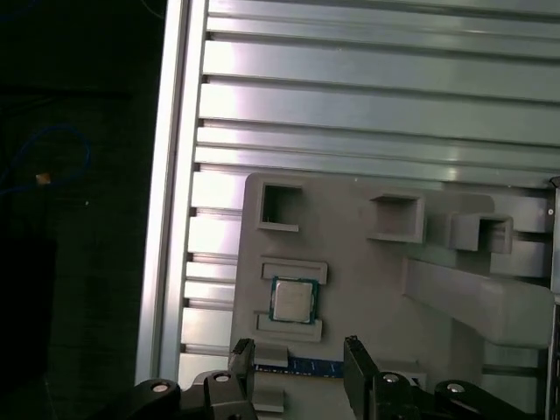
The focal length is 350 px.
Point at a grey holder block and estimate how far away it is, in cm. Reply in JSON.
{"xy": [292, 269], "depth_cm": 28.9}
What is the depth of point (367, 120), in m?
0.309
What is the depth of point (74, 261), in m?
1.157
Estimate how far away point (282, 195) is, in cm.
30.1
